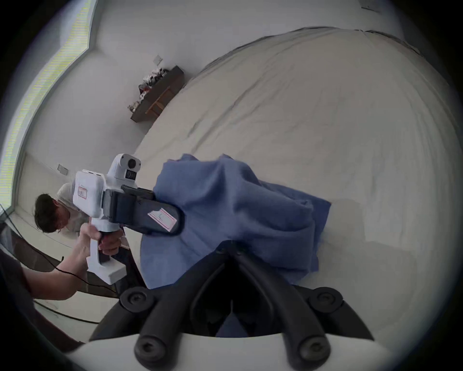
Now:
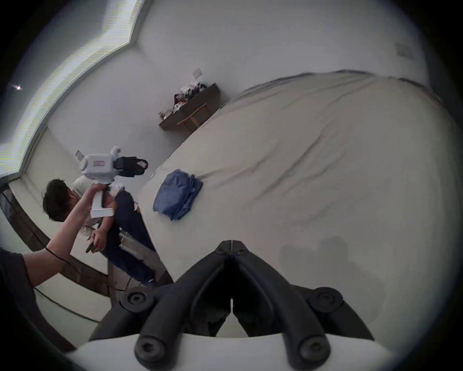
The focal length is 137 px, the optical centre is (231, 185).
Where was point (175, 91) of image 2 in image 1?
[139, 82]
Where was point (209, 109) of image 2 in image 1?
[173, 91]
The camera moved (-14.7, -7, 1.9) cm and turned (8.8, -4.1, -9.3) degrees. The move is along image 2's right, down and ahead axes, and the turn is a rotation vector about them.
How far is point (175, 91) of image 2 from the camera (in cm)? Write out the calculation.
Match in image 1: (139, 82)
Lens distortion: too large to triangulate
Estimated depth ≈ 180.2 cm
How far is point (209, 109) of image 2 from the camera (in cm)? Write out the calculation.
Match in image 1: (173, 91)
Lens distortion: too large to triangulate
Estimated depth ≈ 149.4 cm
